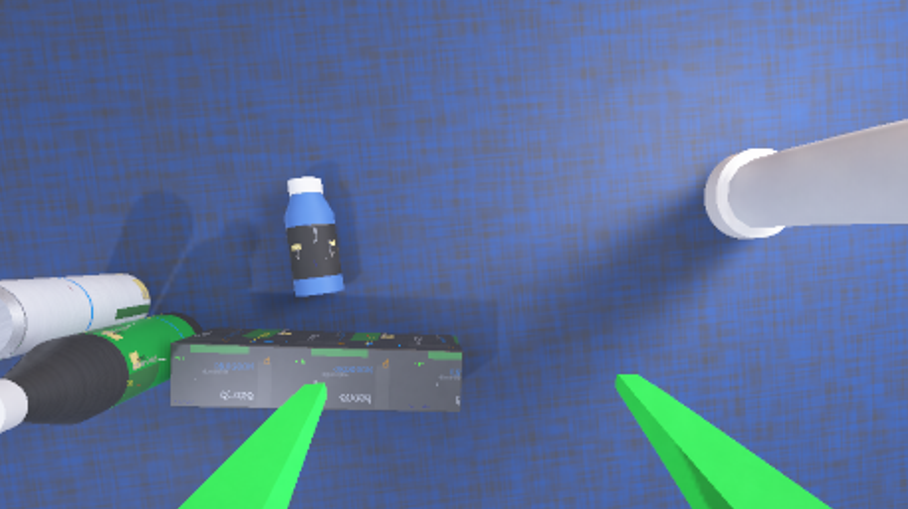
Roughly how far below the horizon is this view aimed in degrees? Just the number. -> 85
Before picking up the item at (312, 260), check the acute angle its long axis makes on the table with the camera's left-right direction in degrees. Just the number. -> 83
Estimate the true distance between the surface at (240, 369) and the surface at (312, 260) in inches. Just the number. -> 4
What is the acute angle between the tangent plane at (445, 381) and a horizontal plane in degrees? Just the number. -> 0
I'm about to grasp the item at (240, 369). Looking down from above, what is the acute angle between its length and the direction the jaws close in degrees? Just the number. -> 4
